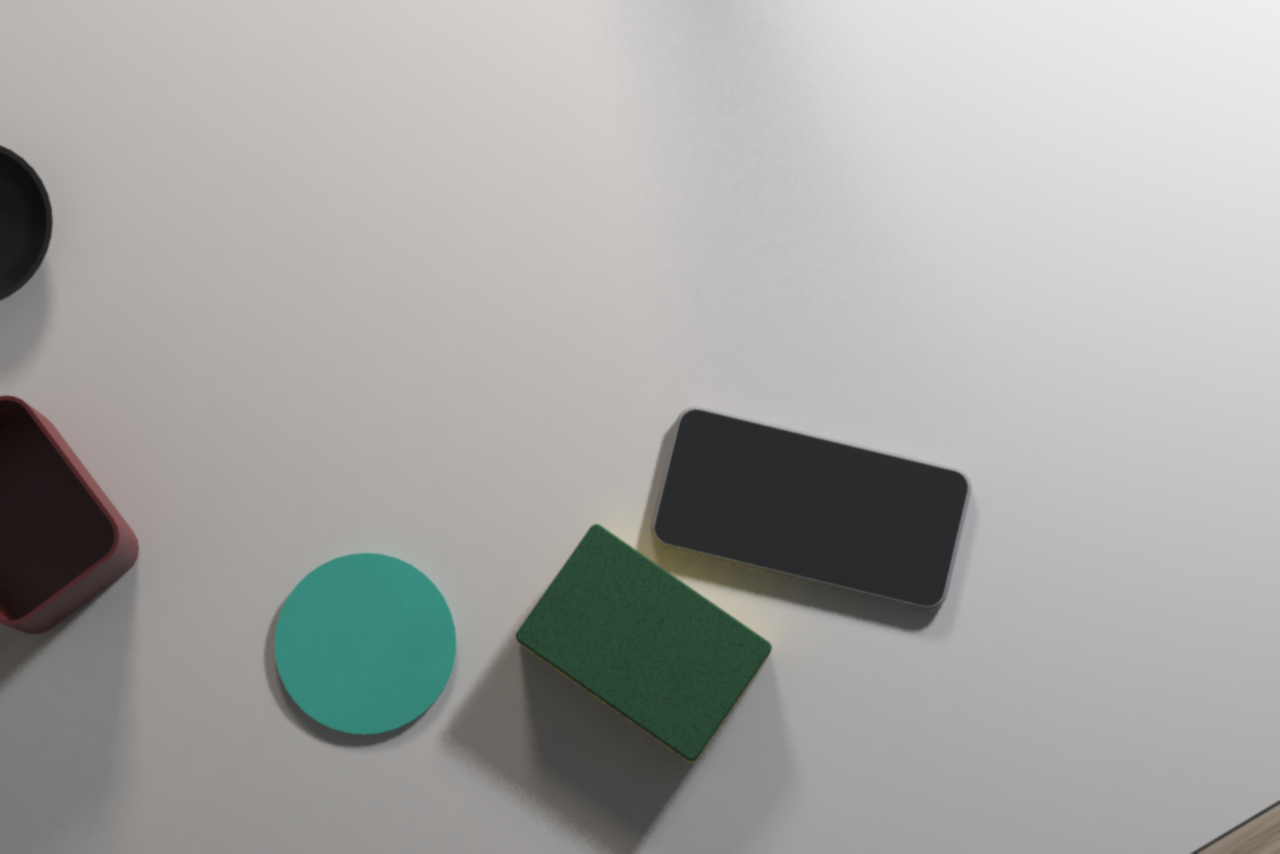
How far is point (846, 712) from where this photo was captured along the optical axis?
1.623m

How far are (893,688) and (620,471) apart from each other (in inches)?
6.80

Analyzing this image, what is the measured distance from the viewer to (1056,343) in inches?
64.84

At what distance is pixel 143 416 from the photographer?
1.648 meters

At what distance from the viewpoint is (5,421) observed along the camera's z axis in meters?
1.635

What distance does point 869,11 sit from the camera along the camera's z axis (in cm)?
167.2

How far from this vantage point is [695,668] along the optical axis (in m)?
1.595

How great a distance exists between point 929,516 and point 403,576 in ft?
0.860

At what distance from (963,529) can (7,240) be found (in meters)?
0.501

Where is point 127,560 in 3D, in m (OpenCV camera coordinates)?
(-0.252, 0.066, 1.618)

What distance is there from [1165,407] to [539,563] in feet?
1.055

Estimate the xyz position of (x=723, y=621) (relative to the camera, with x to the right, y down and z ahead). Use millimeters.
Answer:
(41, 94, 1598)

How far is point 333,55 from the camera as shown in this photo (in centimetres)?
167.3

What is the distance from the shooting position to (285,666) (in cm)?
162.5
